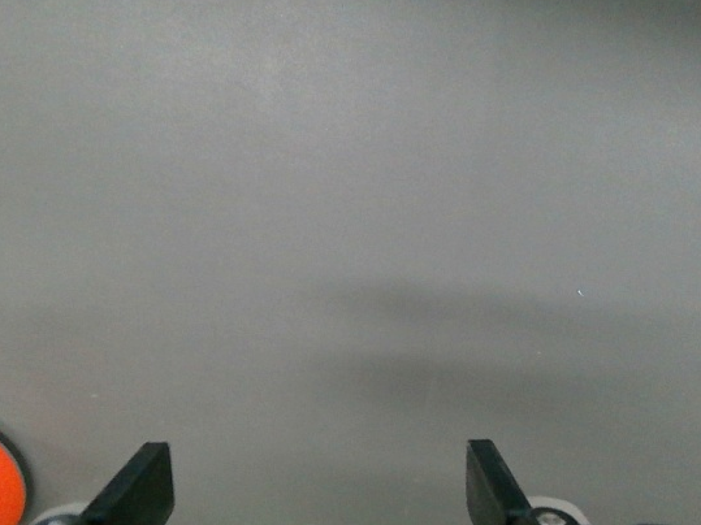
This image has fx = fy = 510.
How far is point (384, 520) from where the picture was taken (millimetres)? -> 597mm
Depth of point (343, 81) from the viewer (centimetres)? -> 49.4cm
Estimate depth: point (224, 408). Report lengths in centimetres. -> 56.9cm
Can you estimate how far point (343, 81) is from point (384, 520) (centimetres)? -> 50.2cm
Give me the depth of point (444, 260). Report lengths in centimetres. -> 52.9cm
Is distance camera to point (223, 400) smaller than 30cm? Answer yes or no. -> no
